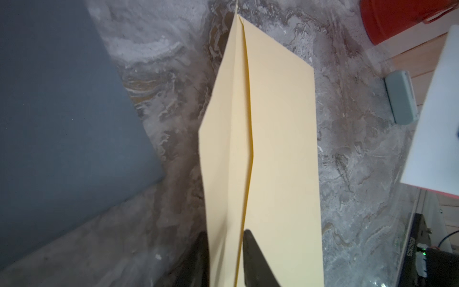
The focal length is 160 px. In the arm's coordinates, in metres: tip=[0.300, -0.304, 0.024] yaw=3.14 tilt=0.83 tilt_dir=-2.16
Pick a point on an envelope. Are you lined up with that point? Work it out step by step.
Envelope: pixel (259, 135)
Spot straight below the gripper: (220, 234)
Error right in the image ≈ 0.034 m
Error up in the image ≈ 0.063 m
Image right, in the arm's axes = (cos(yaw), sin(yaw)) = (cos(3.14), sin(3.14)) = (-1.000, 0.002)
Image up, in the arm's axes = (-sin(yaw), cos(yaw)) = (-0.002, -1.000)
Move = error right × image right + error up × image up = 0.034 × (-1.000, 0.002) + 0.063 × (-0.002, -1.000) = (-0.034, -0.063) m
Target = tip + move = (0.300, -0.304) + (-0.034, -0.063) = (0.266, -0.367) m
Distance to move = √((-0.034)² + (-0.063)²) = 0.072 m
Lined up (within 0.02 m)? 0.072 ≥ 0.02, so no
